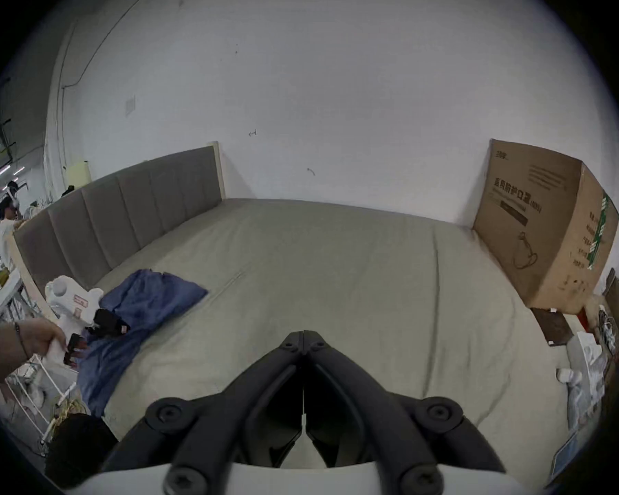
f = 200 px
By what amount is point (350, 212) deeper than the shirt seen at (150, 302)? Answer: 53.2 cm
Estimate how far from the lens point (393, 171) is. Answer: 86.3 cm
Say the depth of point (146, 154). Answer: 121.0 cm
Q: distance between point (234, 279) and the shirt seen at (150, 302)? Answer: 24.8 cm
From where this photo was taken, how far away is point (234, 279)? Answer: 49.3 cm
I need to know: is point (256, 306) nearer the camera than point (403, 393) is? Answer: No
Kindly provide the distance between point (256, 306) and point (393, 171). Answer: 86.1 cm
Compute the depth of point (366, 187) in camera coordinates. Answer: 94.4 cm
